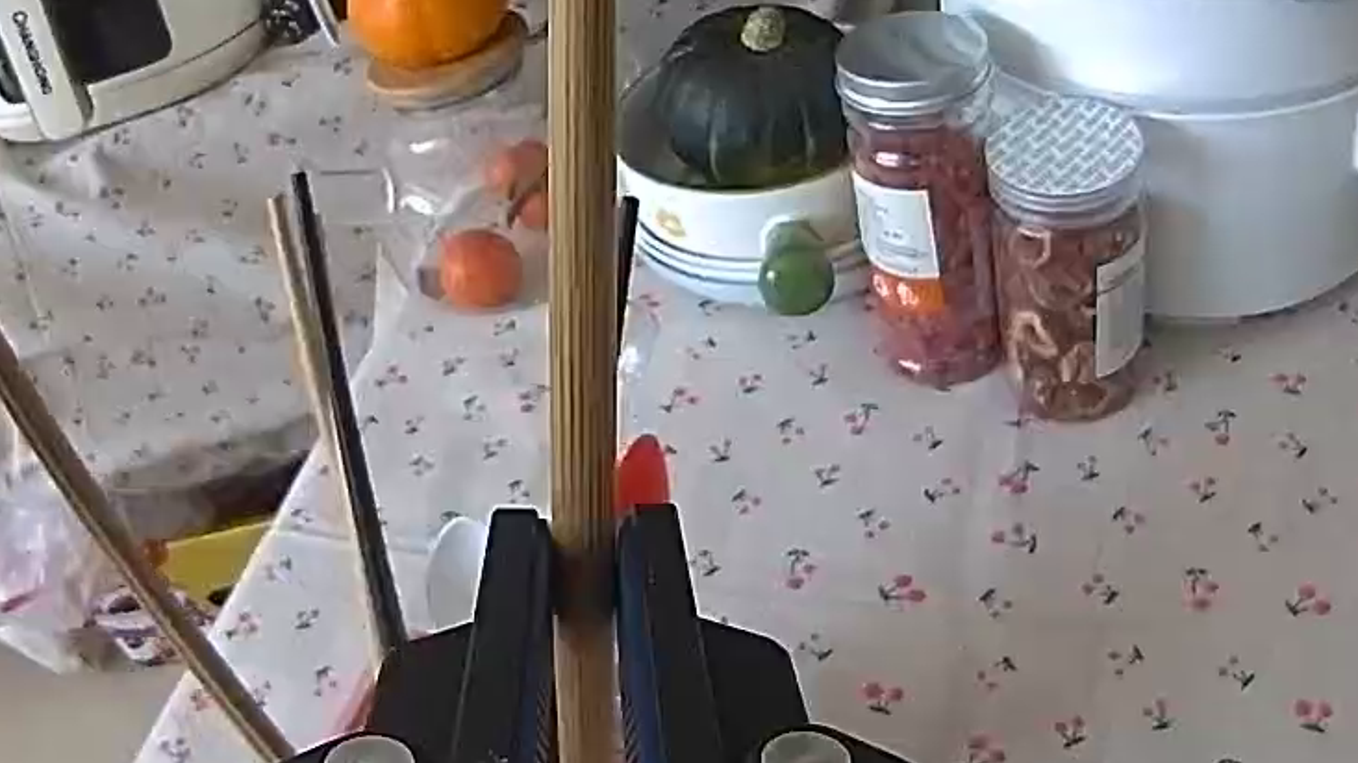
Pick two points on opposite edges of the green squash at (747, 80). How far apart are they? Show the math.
Real span ≈ 8.5 cm
Edges: (744, 8), (753, 188)
Span in the image = √((753 - 744)² + (188 - 8)²) = 180 px
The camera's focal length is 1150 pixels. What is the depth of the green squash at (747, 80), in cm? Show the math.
Depth = focal length × real span / span in the image = 1150 × 8.5 / 180 = 54.3 cm
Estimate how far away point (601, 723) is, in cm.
12.1
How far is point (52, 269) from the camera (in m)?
0.706
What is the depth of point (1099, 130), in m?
0.379
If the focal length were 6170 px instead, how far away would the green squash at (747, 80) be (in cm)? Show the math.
Depth = focal length × real span / span in the image = 6170 × 8.5 / 180 = 291.4 cm
